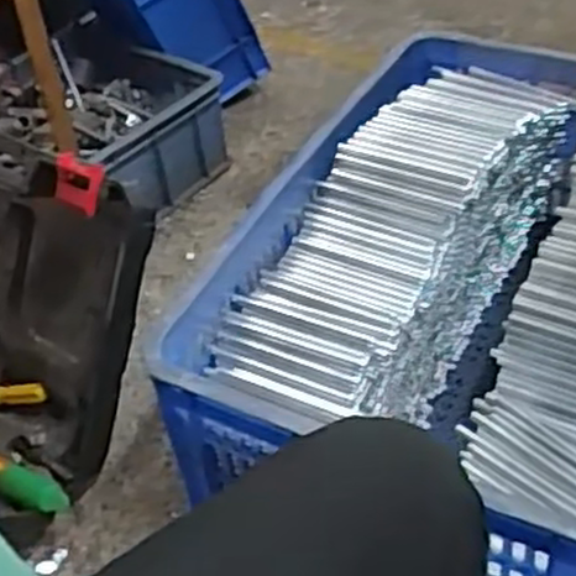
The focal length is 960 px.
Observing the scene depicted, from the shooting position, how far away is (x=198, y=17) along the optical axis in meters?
1.32

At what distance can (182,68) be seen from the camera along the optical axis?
1276 millimetres

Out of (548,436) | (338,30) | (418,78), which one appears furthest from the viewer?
(338,30)

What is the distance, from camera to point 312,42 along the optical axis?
1.57m

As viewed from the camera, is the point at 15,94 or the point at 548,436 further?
the point at 15,94

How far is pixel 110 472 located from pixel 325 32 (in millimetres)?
887

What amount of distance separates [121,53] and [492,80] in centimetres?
54.4

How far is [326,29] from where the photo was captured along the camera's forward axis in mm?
1588

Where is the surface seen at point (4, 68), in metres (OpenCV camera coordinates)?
(-0.380, -0.294, 1.281)

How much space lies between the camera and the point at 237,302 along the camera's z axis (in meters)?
0.89

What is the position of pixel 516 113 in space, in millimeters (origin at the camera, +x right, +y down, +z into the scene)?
(247, -189, 1017)

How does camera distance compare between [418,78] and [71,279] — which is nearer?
[71,279]

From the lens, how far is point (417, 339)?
925 millimetres

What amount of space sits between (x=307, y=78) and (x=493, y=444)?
2.569 feet

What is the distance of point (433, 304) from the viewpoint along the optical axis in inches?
36.78

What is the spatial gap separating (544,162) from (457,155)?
0.20 m

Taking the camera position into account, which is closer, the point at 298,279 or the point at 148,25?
the point at 298,279

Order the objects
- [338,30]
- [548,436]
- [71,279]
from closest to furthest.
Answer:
[548,436], [71,279], [338,30]

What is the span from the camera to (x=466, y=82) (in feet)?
3.56

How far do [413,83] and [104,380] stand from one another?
1.572 feet

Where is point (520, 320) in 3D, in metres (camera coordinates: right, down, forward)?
(0.220, 0.031, 0.900)

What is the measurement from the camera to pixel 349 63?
1477 mm

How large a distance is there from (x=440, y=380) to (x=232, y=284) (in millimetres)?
266
